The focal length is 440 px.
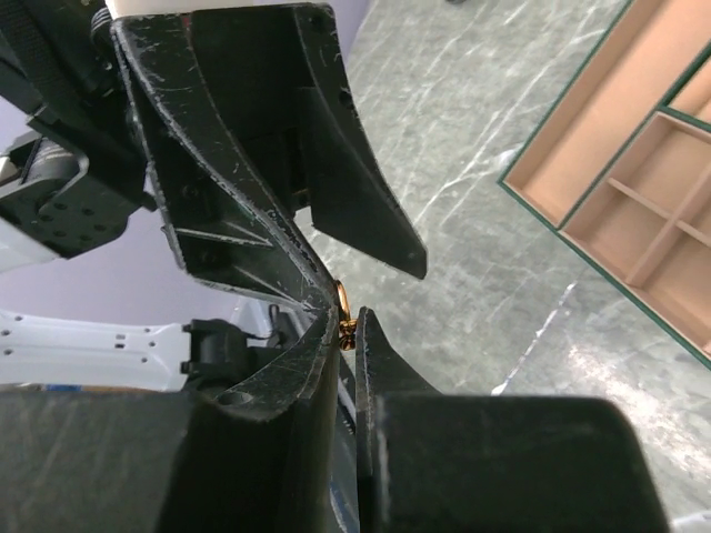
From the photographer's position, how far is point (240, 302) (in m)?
0.813

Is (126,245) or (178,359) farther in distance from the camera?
(126,245)

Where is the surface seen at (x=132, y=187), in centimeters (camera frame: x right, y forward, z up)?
(-13.5, 25.3, 4.5)

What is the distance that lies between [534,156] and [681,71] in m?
0.093

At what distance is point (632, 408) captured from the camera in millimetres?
237

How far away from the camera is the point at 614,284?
236mm

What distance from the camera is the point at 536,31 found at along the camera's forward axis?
1.147 feet

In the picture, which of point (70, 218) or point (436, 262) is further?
point (436, 262)

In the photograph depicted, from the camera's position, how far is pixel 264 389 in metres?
0.079

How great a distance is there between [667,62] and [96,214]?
34.9 centimetres

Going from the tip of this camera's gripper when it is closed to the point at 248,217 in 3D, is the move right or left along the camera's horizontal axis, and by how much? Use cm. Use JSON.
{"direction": "left", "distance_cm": 3.8}

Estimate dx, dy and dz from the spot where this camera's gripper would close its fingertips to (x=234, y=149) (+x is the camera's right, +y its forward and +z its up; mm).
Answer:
(-39, 1, 58)

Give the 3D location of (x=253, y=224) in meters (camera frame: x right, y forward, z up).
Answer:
(-0.042, 0.165, 0.015)

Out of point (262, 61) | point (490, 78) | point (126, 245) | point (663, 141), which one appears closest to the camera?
point (262, 61)

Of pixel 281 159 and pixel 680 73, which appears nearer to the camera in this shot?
pixel 281 159

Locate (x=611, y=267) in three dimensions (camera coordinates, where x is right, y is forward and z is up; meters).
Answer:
(0.143, 0.250, -0.001)

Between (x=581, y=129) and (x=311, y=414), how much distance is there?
0.978 feet

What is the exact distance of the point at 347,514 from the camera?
1.303ft

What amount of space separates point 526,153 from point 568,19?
0.376 feet

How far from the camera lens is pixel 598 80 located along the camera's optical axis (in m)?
0.287

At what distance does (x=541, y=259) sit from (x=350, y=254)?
260 millimetres

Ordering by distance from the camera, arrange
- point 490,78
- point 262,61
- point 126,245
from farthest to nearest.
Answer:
point 126,245
point 490,78
point 262,61

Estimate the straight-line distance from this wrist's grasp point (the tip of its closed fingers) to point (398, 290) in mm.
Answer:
284

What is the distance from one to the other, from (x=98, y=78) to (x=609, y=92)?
29.7 cm

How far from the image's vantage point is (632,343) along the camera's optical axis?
0.800ft

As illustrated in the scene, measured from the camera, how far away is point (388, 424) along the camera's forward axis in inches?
1.27

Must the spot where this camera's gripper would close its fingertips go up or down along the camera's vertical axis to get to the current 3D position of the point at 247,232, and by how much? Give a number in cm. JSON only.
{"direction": "up", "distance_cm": 3.1}
